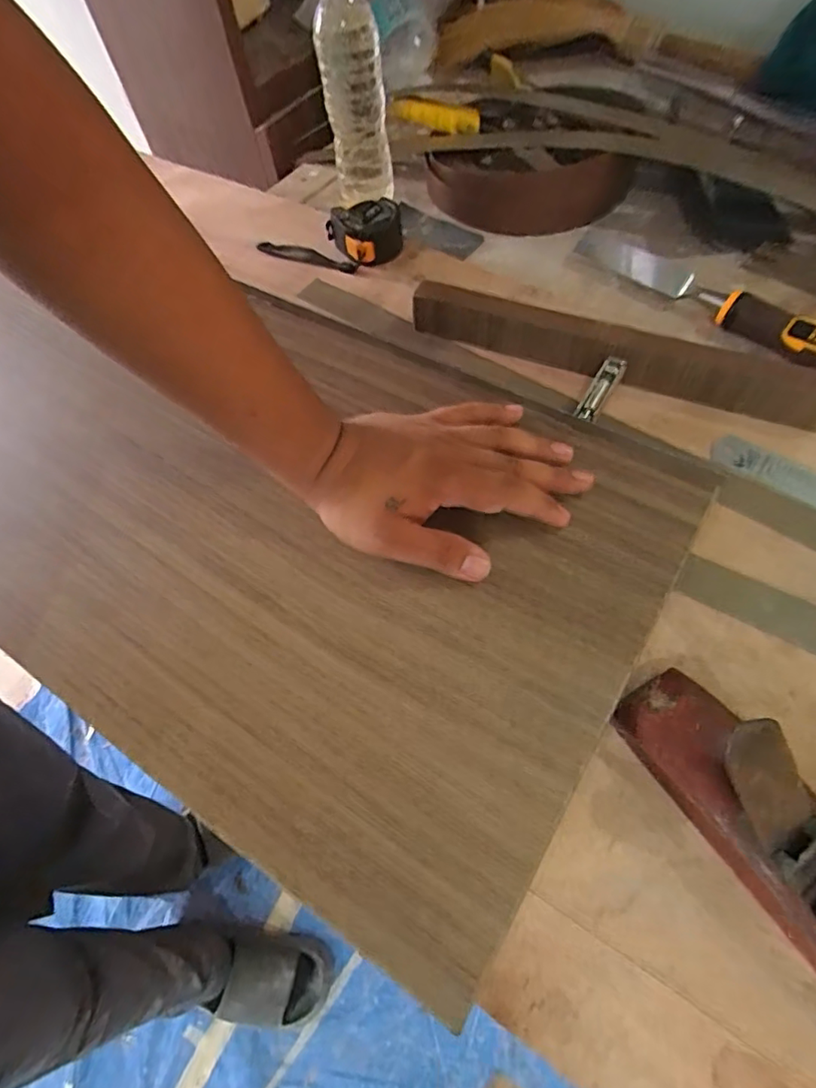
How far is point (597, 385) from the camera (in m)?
0.39
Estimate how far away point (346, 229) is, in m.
0.50
